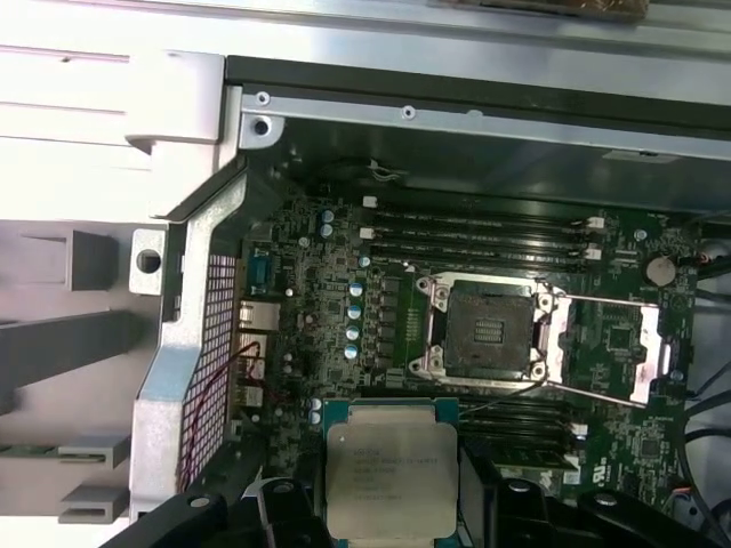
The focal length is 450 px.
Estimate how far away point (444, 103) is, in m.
0.155
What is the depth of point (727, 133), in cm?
15.8
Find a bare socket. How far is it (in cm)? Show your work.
Location: (488, 331)
Edge pixels: (535, 382), (546, 282)
Size in pixels = sqrt((546 - 535)^2 + (382 - 282)^2) = 101 px
Real size: about 6.8 cm
Distance from the camera = focal length * real size / size in pixels = 450 * 6.8 / 101 = 30.3 cm
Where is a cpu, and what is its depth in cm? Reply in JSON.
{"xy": [392, 469], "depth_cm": 14.7}
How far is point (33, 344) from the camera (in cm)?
21.6
